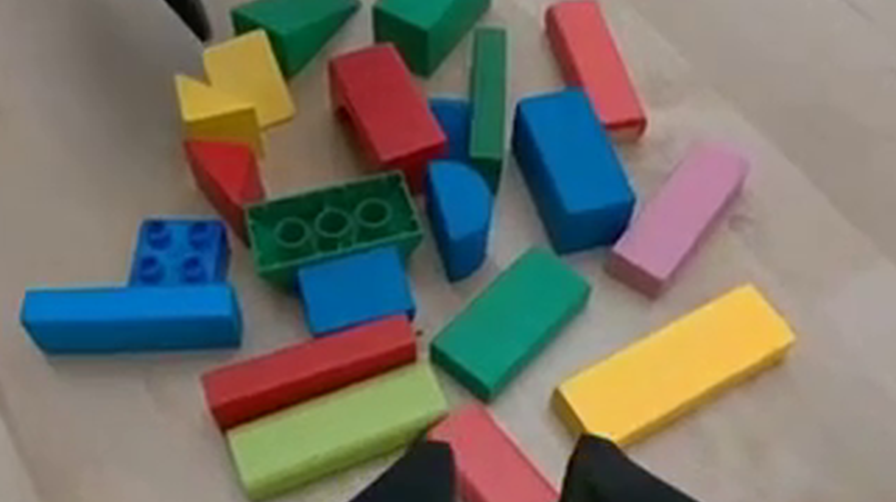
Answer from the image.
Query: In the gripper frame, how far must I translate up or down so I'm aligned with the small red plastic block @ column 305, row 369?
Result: Down 0.074 meters
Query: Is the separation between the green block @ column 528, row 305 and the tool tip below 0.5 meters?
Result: Yes
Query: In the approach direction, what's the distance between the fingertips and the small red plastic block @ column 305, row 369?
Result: 0.192 meters
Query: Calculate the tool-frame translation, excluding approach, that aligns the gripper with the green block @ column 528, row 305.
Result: Right 0.025 meters / down 0.062 meters
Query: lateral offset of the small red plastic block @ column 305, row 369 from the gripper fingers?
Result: Left 0.055 meters
